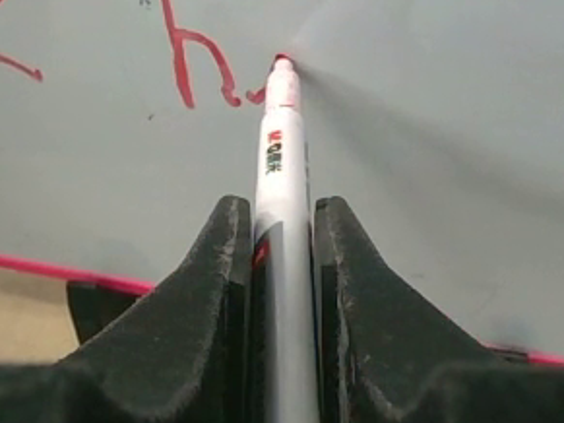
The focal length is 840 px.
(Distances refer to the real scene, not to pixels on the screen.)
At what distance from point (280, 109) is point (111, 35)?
0.069 meters

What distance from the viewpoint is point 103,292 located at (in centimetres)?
31.2

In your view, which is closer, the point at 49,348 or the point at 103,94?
the point at 103,94

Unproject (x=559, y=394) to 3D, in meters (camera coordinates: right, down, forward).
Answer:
(0.011, 0.007, 0.034)

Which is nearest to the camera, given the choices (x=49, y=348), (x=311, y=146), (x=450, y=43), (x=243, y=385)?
(x=243, y=385)

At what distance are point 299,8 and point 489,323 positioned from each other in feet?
0.375

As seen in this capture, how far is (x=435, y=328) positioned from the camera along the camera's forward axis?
0.088m

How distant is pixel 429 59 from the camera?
0.190 m

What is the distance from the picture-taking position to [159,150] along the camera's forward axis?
25.2cm

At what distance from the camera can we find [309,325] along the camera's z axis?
10.1 centimetres

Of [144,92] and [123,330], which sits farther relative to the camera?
[144,92]

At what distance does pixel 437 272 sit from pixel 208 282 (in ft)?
0.500

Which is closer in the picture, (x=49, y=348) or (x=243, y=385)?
(x=243, y=385)

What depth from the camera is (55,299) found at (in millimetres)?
352

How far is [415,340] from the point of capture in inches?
3.31

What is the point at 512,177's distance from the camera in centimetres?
20.7

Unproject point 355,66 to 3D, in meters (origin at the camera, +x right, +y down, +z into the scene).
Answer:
(0.018, -0.035, 0.201)

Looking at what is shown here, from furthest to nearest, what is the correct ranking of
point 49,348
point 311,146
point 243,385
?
point 49,348 → point 311,146 → point 243,385

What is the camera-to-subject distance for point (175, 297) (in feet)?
0.332

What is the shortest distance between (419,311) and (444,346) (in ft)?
0.035

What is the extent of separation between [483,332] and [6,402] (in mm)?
236

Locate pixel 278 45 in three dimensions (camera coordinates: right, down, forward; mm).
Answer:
(-1, -41, 205)
